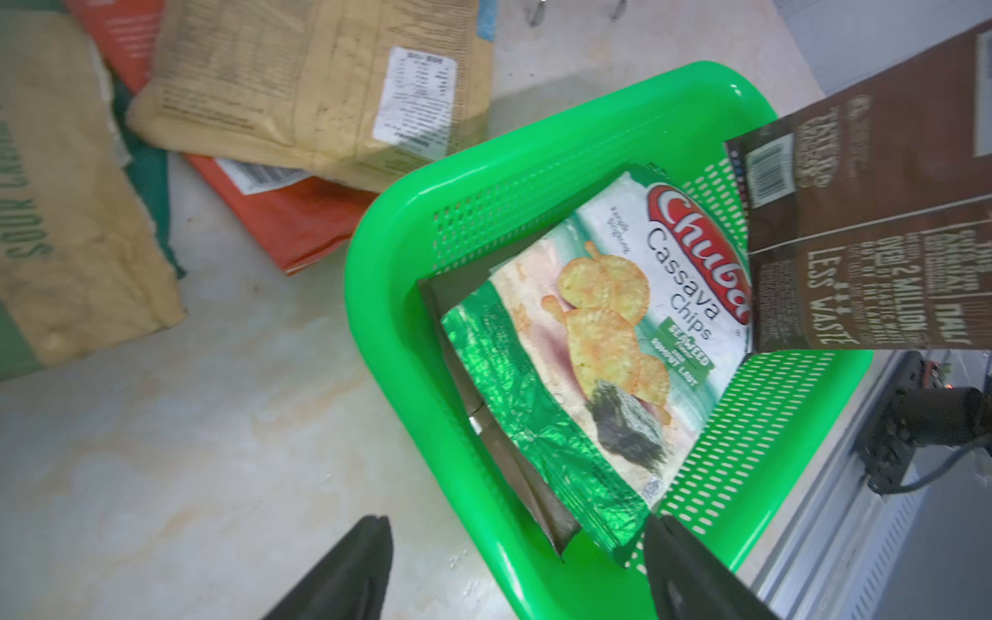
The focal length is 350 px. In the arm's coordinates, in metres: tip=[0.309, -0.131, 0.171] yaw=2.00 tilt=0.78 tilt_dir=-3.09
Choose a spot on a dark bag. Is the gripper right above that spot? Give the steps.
Dark bag: at (515, 471)
Going straight down, the gripper lands at: (458, 483)
Offset right in the image ≈ 0.050 m
Offset up in the image ≈ -0.005 m, after correcting for the viewing angle (in raw pixels, the point is above the landing spot)
Image right, in the arm's axes = (cos(yaw), sin(yaw)) = (cos(2.00), sin(2.00)) = (-0.416, 0.909)
Image up, in the arm's axes = (-sin(yaw), cos(yaw)) = (-0.909, -0.416)
Move = offset right × image right + offset up × image up = 0.050 × (-0.416, 0.909) + (-0.005) × (-0.909, -0.416) = (-0.016, 0.048) m
New position = tip + move = (0.309, -0.131) + (-0.016, 0.048) = (0.293, -0.083) m
Distance to move = √((-0.016)² + 0.048²) = 0.051 m
Lined up (within 0.02 m)? 0.051 ≥ 0.02, so no
